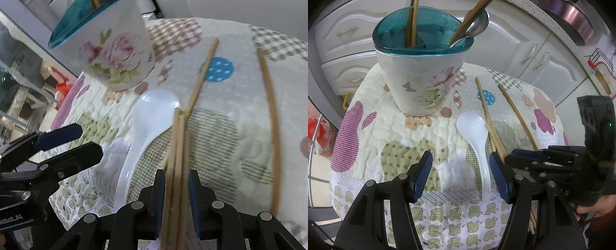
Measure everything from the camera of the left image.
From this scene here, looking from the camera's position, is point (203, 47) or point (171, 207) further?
point (203, 47)

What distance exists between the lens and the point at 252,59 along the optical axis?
15.2cm

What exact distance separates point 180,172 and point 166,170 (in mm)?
15

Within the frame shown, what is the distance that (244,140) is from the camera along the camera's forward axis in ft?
0.407

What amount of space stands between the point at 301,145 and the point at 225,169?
3.15 inches

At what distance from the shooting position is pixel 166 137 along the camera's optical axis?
153 mm

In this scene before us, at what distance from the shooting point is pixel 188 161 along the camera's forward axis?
134 millimetres

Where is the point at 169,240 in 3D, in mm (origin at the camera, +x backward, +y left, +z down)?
(-107, -10, 98)

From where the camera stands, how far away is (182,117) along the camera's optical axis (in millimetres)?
153

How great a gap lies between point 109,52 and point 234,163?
0.164m

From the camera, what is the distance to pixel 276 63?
0.444 ft

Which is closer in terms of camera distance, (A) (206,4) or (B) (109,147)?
(B) (109,147)

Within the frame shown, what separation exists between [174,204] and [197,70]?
0.150 meters

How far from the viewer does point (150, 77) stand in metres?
0.204

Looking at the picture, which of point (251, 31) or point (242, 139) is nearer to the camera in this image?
point (242, 139)

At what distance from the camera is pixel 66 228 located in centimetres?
16.7

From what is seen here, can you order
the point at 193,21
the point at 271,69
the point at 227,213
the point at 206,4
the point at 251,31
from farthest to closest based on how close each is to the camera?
the point at 206,4 > the point at 193,21 > the point at 251,31 > the point at 271,69 > the point at 227,213

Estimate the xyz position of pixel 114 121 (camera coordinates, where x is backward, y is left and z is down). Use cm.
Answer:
(-19.8, 5.1, -0.4)

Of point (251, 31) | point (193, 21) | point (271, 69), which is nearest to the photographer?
point (271, 69)

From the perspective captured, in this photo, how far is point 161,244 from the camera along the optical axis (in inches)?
4.22

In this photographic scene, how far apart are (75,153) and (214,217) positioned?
0.329 feet

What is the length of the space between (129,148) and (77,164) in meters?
0.069

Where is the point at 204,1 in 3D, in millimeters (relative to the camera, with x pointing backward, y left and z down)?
(-251, -98, -273)
